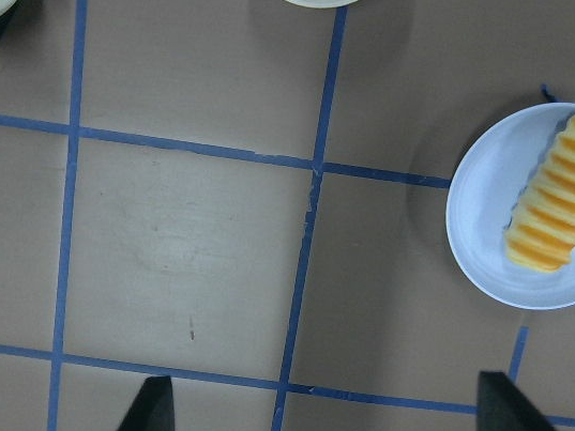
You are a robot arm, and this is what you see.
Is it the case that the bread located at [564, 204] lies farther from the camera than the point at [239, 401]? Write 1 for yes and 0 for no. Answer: 0
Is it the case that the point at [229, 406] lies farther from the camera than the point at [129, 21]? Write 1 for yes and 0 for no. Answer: 1
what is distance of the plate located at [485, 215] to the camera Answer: I'd estimate 497 millimeters.
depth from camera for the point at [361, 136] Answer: Roughly 479 millimeters.
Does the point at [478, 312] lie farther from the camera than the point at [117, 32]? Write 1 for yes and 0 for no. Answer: 1
